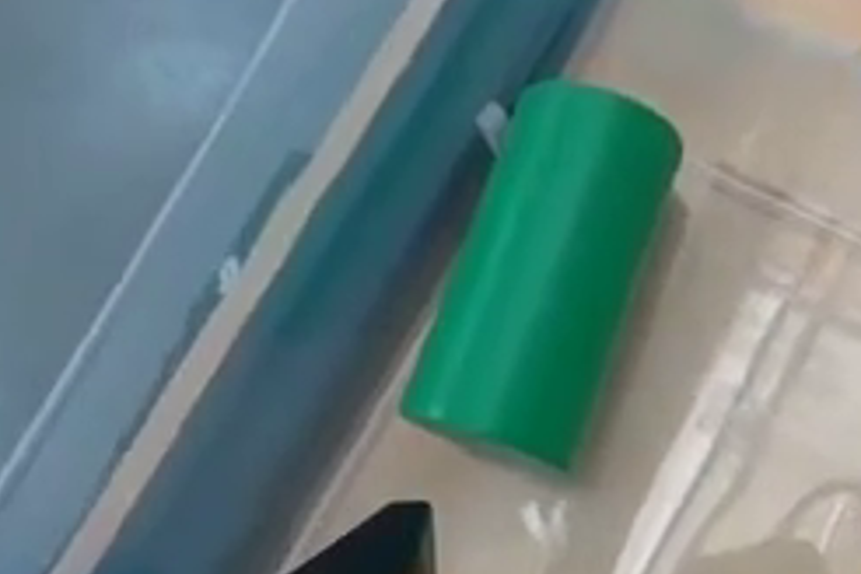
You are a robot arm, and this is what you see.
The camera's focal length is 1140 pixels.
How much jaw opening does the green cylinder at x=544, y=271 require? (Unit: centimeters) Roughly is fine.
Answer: 3 cm
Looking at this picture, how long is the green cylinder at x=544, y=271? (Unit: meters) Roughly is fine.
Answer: 0.06 m
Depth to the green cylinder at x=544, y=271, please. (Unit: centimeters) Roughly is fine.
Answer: 19 cm
